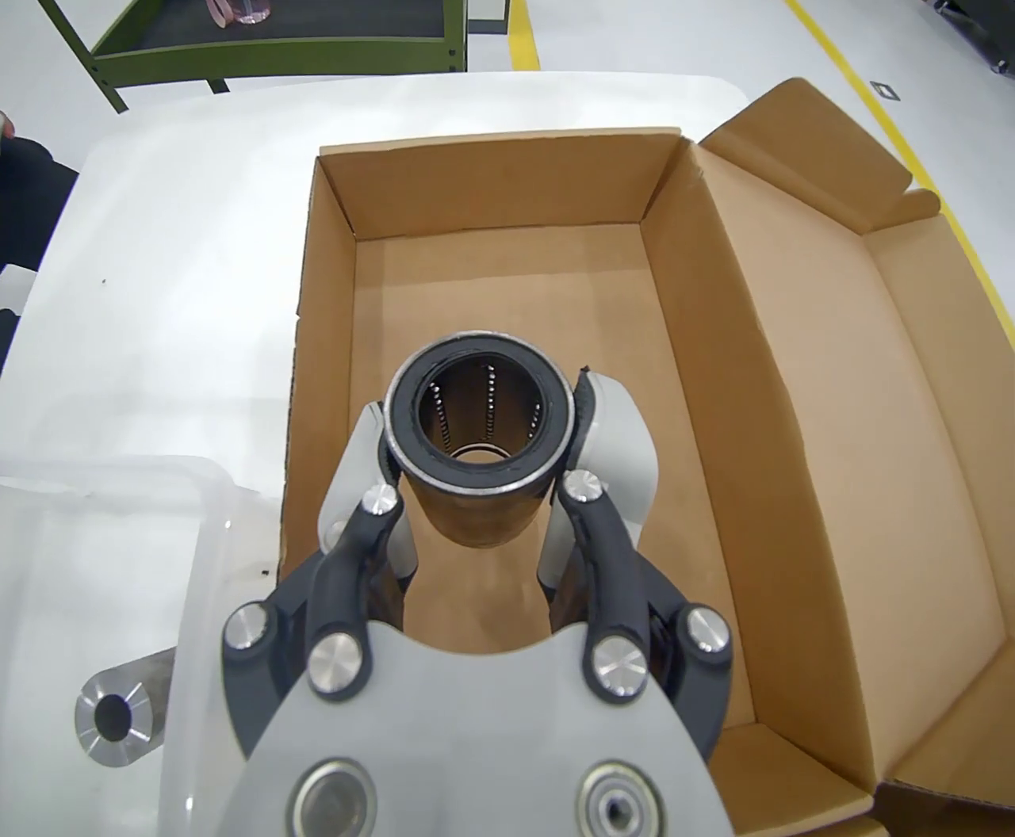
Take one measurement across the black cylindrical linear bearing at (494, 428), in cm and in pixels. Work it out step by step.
True size ≈ 5.0 cm
Edges: (408, 476), (570, 387)
Size in pixels = sqrt((570 - 408)^2 + (476 - 387)^2) = 185 px
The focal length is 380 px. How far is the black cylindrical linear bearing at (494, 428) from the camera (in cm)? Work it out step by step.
Depth = focal length * true size / size in pixels = 380 * 5.0 / 185 = 10.3 cm
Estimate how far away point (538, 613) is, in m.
0.189
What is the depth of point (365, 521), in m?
0.082
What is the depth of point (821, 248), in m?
0.229
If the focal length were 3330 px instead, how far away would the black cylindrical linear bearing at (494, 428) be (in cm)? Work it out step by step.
Depth = focal length * true size / size in pixels = 3330 * 5.0 / 185 = 90.0 cm
